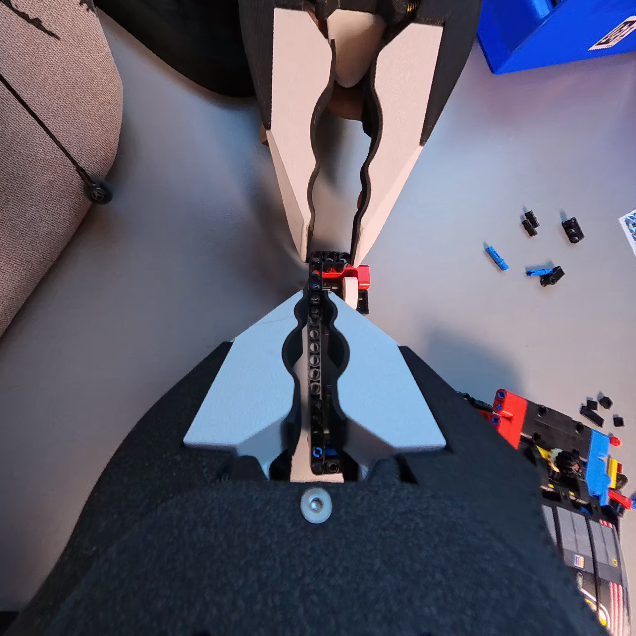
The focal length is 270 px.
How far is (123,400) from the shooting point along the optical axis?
15.1 centimetres

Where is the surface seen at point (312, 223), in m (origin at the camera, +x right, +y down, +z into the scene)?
(-0.003, -0.050, 0.139)

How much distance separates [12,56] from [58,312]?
11.5 cm

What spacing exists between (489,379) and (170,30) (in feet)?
1.062

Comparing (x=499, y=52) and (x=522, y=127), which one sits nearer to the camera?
(x=499, y=52)

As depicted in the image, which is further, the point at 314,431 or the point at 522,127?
the point at 522,127

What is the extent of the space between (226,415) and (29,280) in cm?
14.7

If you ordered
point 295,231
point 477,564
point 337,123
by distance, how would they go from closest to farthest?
point 477,564, point 295,231, point 337,123

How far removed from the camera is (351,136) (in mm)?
206

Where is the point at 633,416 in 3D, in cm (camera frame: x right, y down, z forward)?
(29.4, 9.2, 24.9)

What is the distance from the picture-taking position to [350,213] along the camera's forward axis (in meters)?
0.199

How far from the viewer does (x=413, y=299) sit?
20.5 centimetres

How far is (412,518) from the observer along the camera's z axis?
0.048 metres

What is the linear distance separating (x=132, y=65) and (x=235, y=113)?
0.217 ft

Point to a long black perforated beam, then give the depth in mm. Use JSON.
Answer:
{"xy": [315, 361], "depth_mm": 143}

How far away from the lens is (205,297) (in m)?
0.168

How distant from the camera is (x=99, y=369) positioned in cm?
15.0

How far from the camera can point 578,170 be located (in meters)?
0.266
